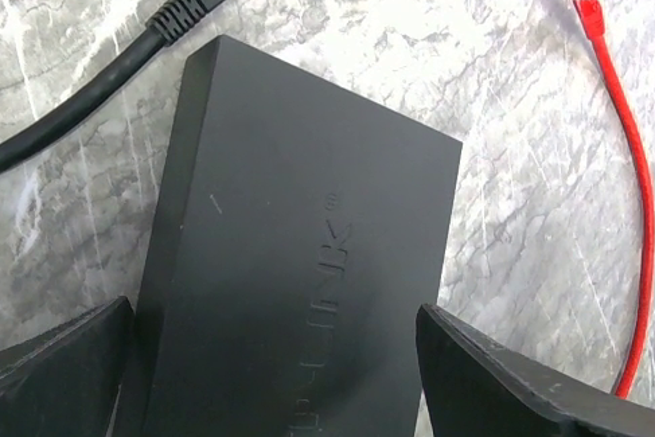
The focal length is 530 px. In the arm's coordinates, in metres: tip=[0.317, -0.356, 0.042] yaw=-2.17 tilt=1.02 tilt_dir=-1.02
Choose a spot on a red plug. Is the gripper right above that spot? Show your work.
Red plug: pixel (587, 6)
Where the gripper would land: (266, 313)
Offset right in the picture ~ 0.191 m
Offset up in the picture ~ 0.145 m
Picture right, in the arm's axes = (cos(yaw), sin(yaw)) = (cos(-2.17), sin(-2.17)) = (-0.564, -0.826)
Picture up, in the arm's axes = (-sin(yaw), cos(yaw)) = (0.826, -0.564)
Move = offset right * picture right + offset up * picture up = 0.191 * (-0.564, -0.826) + 0.145 * (0.826, -0.564) = (0.012, -0.240) m
Target = tip + move = (0.317, -0.356) + (0.012, -0.240) = (0.329, -0.596) m
Distance to move = sqrt(0.012**2 + (-0.240)**2) = 0.240 m
Lined up (within 0.02 m)? 0.240 >= 0.02, so no
